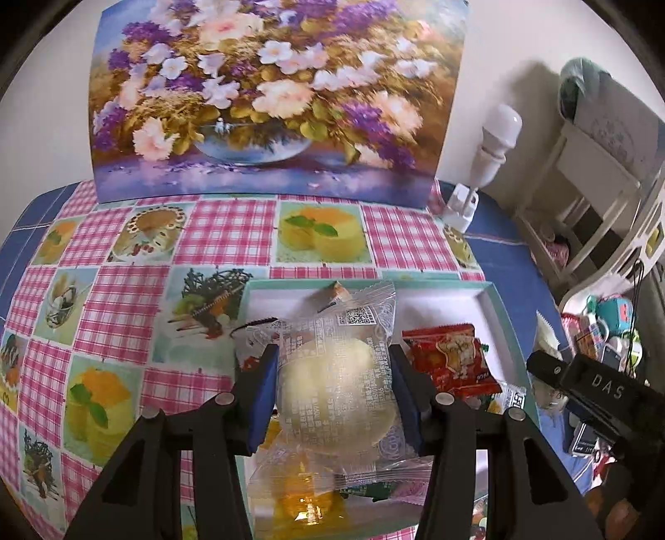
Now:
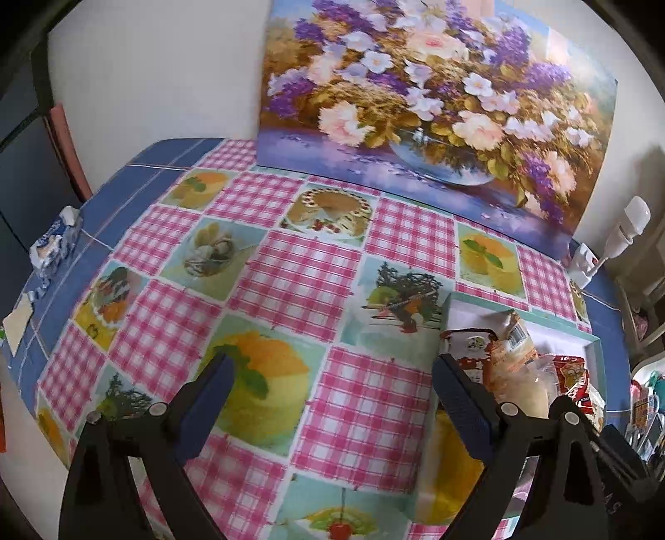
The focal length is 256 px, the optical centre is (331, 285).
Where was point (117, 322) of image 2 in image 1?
[16, 385]
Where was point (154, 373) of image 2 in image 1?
[43, 422]
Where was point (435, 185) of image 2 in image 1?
[248, 170]
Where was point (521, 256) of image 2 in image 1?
[367, 216]
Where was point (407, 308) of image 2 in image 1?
[212, 311]
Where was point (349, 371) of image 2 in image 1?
[162, 390]
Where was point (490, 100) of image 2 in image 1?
[290, 62]
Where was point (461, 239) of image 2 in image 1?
[282, 219]
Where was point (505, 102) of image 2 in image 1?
[308, 58]
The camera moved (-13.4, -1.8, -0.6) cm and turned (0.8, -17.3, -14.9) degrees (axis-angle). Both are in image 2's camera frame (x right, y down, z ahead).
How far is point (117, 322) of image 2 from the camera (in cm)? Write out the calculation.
Same point in image 1: (16, 385)
Lens distortion: too large to triangulate
Estimated depth ≈ 24.0 cm
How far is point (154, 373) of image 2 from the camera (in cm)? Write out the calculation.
Same point in image 1: (43, 422)
Lens distortion: too large to triangulate
Estimated depth ≈ 21.4 cm
